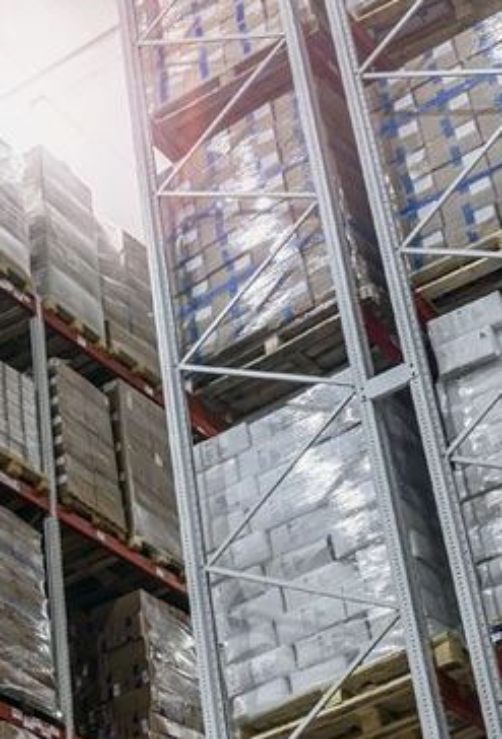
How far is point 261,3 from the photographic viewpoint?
9099 mm

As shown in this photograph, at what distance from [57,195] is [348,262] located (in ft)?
16.5

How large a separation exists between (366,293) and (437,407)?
89 cm

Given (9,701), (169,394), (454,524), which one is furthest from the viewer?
(9,701)

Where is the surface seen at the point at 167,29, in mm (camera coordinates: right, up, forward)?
(-474, 1927, 9497)

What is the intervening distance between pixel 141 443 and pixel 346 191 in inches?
132

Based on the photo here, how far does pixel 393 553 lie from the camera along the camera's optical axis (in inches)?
257

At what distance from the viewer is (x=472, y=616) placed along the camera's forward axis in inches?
249

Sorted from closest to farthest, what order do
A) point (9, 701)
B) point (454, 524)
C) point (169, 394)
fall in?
point (454, 524), point (169, 394), point (9, 701)

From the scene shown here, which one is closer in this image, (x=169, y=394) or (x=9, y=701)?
(x=169, y=394)

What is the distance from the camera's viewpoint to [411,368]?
22.8 feet

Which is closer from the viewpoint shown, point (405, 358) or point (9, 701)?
point (405, 358)

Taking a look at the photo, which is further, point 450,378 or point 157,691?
point 157,691

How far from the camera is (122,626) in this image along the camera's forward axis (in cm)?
1041

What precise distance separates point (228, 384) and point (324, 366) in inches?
19.3

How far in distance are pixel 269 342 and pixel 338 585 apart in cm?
148

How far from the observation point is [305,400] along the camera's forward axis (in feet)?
25.3

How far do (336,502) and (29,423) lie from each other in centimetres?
370

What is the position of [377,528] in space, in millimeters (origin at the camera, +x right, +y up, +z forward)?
(538, -682, 7104)

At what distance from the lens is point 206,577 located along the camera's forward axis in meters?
7.27

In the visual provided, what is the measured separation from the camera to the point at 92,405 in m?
11.2

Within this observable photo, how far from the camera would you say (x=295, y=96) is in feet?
28.6

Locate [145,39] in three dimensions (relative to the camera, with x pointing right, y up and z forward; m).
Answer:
(-0.59, 1.83, 9.28)
